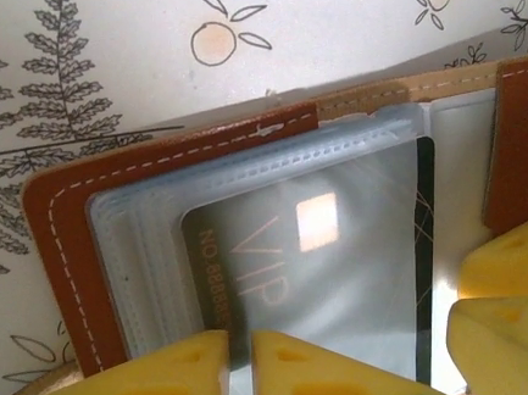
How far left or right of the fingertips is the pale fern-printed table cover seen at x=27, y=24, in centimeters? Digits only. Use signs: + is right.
-3.4

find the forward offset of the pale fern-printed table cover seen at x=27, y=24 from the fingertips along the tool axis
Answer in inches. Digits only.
0.3

